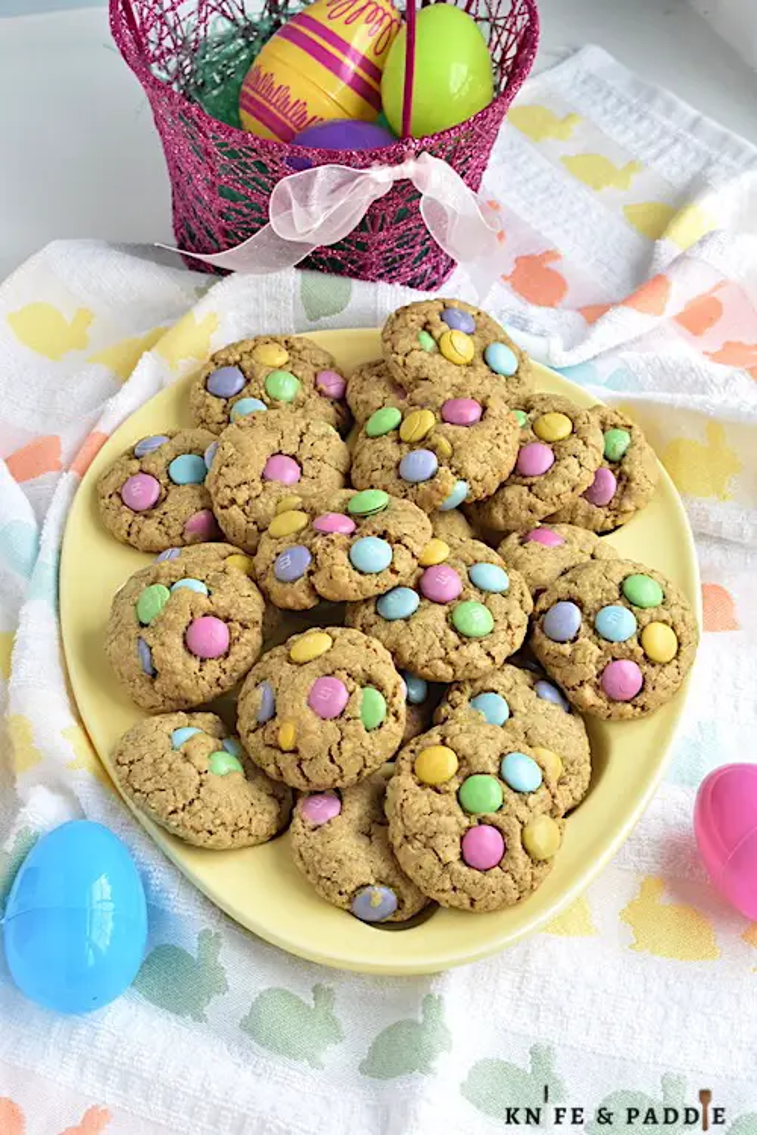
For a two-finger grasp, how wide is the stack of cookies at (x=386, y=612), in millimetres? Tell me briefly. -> Somewhere near 200 mm.
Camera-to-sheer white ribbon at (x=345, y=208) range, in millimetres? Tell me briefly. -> Depth: 739 mm.
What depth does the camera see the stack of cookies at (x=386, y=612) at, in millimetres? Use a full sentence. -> The camera is 669 mm from the stack of cookies at (x=386, y=612).
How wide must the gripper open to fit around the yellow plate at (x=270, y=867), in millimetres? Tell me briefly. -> Around 204 mm, I'd say.
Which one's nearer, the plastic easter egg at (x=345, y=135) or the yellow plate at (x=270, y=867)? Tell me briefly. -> Looks like the yellow plate.
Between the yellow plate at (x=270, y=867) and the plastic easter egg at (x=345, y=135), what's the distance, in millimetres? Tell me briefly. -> They're about 276 mm apart.
